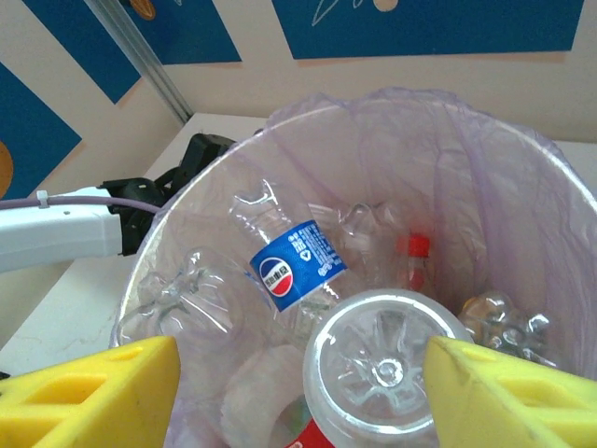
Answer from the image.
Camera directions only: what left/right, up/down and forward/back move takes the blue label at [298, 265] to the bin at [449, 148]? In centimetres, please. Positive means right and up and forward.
[10.3, 7.8, 1.1]
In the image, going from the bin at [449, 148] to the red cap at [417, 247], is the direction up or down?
down
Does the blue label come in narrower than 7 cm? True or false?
True.
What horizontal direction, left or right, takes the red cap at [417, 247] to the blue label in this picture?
left
